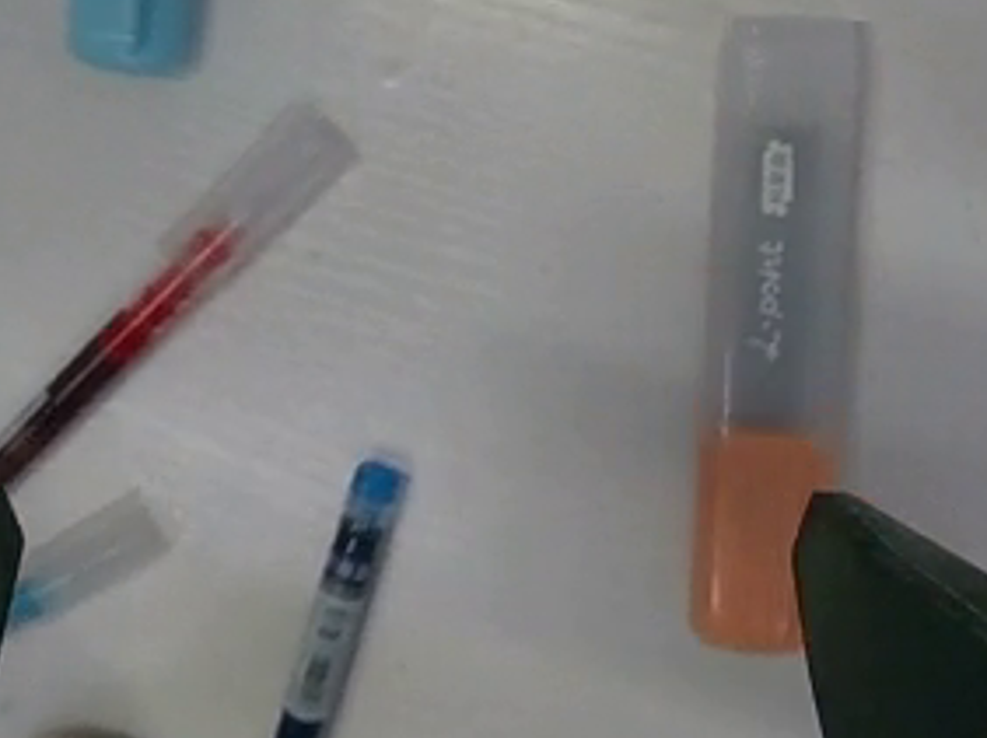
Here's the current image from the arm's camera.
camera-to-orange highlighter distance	24.3 cm.
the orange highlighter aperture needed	2.6 cm.
